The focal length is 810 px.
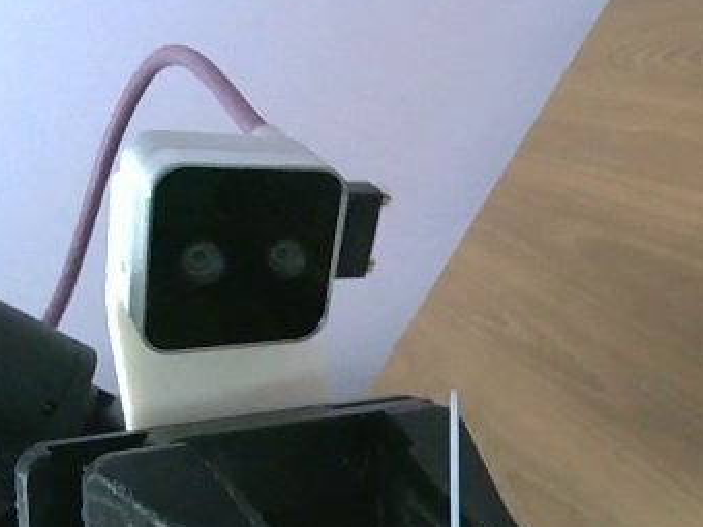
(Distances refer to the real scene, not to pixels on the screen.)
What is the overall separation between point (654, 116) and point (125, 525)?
1.465 ft

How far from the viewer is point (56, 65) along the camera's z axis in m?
0.588

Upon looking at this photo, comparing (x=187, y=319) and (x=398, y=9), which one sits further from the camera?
(x=398, y=9)

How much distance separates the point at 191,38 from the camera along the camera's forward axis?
0.606 metres

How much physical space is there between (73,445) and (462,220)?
1.772ft

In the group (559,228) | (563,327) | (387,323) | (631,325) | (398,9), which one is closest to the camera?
(631,325)

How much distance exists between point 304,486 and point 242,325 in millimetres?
38

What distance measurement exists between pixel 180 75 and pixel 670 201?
0.355 m

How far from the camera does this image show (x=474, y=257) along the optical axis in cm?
61.0

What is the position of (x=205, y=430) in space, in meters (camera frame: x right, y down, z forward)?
(-0.030, 0.035, 0.174)

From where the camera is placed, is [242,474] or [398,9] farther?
[398,9]

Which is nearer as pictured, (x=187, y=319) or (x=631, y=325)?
(x=187, y=319)

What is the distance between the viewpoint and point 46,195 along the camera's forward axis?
60.5 centimetres

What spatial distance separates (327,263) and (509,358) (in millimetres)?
339

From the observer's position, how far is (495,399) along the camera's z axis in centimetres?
49.4

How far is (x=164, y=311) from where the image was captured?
0.577 feet

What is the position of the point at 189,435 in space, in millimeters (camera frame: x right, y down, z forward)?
(-33, 35, 170)

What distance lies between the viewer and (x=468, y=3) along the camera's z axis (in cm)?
64.8

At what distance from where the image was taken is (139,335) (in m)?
0.181

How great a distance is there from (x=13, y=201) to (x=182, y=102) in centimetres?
13.6

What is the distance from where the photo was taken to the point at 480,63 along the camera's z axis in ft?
2.166

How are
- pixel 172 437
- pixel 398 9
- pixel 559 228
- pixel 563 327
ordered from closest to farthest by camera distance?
pixel 172 437 < pixel 563 327 < pixel 559 228 < pixel 398 9

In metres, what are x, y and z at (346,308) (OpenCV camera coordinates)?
(-0.003, 0.038, 0.674)
